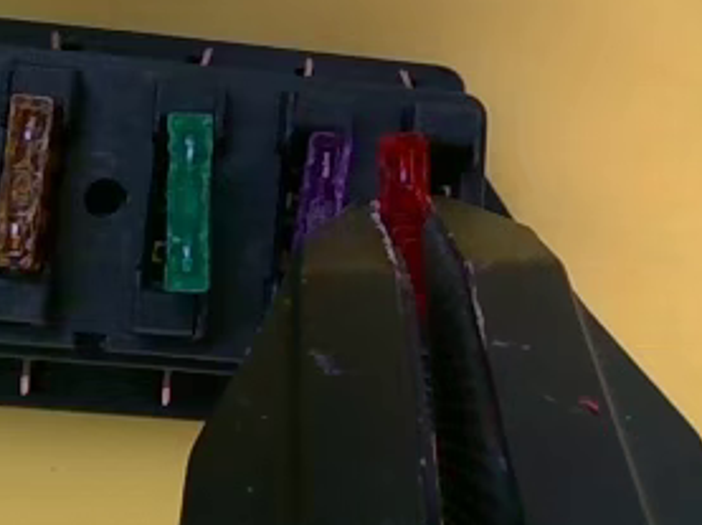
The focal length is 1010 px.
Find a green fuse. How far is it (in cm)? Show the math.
Pixel: (188, 265)
Endpoints: (186, 293), (190, 115)
Apparent size = √((190 - 186)² + (293 - 115)²) = 178 px
Real size ≈ 2.1 cm
Depth = focal length × real size / apparent size = 1010 × 2.1 / 178 = 11.9 cm
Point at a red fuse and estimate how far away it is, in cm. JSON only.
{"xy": [401, 158], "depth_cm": 10.8}
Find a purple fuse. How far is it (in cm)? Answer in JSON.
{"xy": [318, 188], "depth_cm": 12.3}
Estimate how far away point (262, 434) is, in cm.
6.6
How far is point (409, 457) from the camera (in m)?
0.062
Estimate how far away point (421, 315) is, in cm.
8.7
